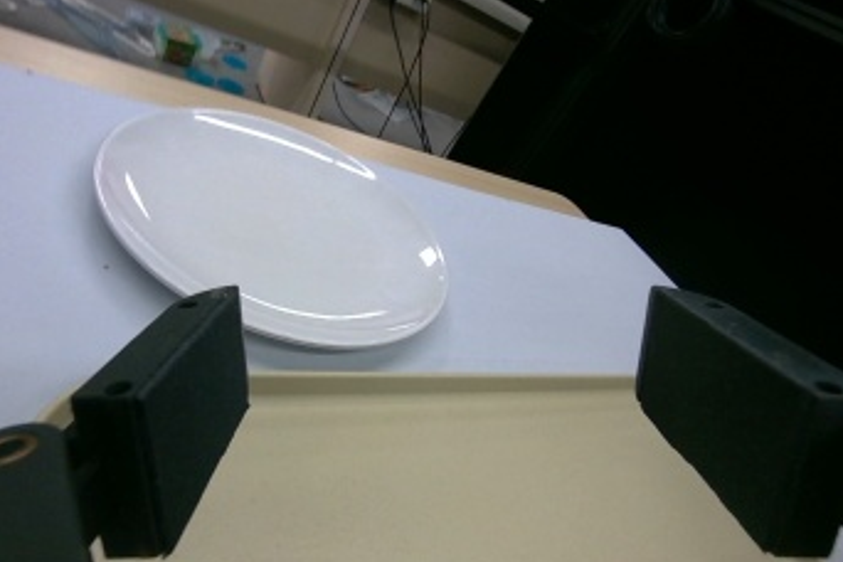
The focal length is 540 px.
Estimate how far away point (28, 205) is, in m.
0.239
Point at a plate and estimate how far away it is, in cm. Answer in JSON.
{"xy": [240, 205], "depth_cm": 31.7}
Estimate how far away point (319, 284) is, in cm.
30.0
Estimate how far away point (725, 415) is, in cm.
7.9
